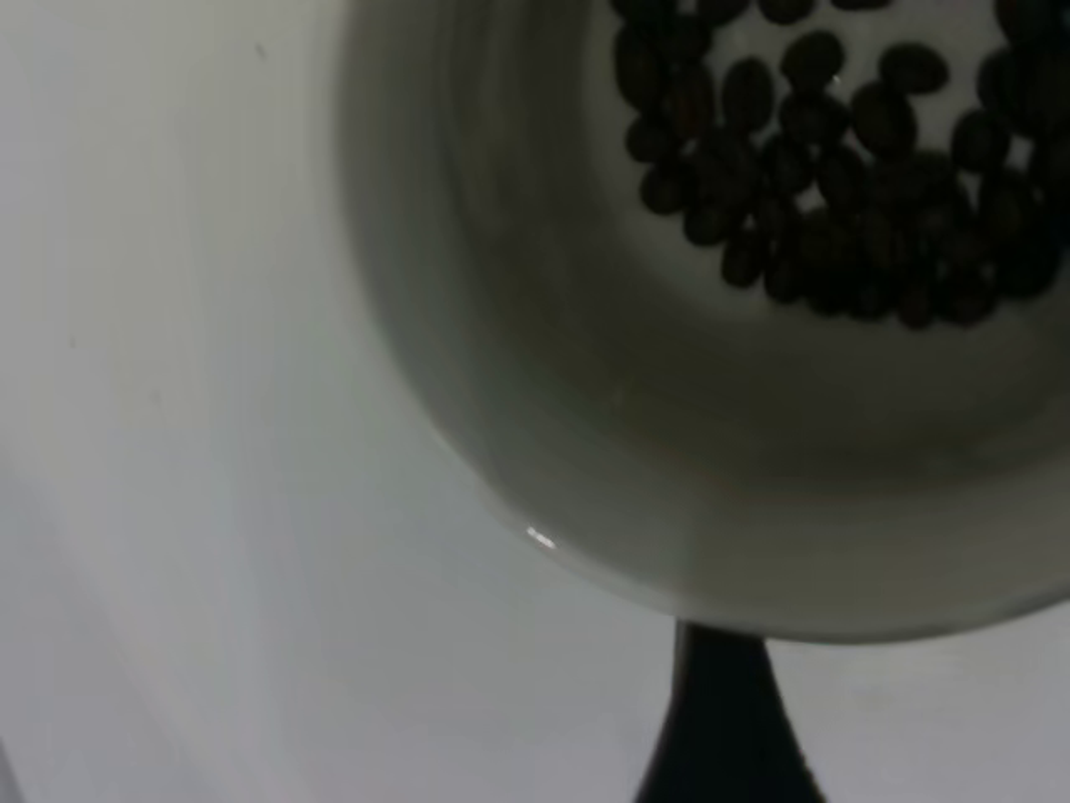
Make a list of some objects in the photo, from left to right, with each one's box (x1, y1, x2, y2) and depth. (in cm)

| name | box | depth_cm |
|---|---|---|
| dark brown coffee bean | [659, 15, 712, 64] | 17.5 |
| dark brown coffee bean | [781, 30, 846, 94] | 16.9 |

